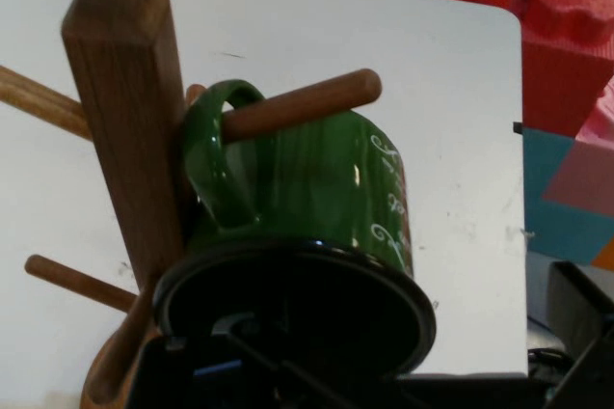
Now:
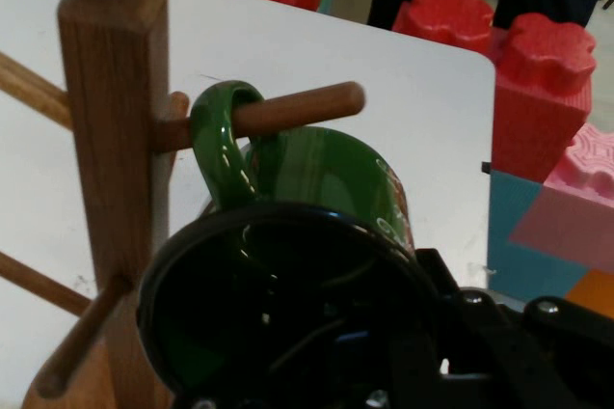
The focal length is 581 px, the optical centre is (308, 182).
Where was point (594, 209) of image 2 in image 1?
out of view
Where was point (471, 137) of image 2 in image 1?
[500, 97]
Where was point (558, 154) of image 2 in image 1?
[589, 107]
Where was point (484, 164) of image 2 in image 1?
[515, 124]
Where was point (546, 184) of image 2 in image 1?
[577, 139]
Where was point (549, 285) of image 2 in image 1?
[584, 239]
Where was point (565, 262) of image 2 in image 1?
[600, 216]
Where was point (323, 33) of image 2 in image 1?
[340, 0]
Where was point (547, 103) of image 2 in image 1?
[575, 55]
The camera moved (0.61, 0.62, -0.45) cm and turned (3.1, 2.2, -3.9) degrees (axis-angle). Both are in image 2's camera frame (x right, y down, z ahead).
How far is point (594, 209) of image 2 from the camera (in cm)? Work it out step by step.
Match in image 1: out of view, so can't triangulate
Estimated depth ≈ 92.3 cm
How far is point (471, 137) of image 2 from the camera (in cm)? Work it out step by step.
Match in image 1: (500, 97)
Lens distortion: small
Corrected for the turn = (500, 97) rotated by (-3.1, -2.2, 3.9) degrees = (479, 142)
Parallax in x = 479 − 471 = 8 px, too small to triangulate
Estimated depth ≈ 60.2 cm
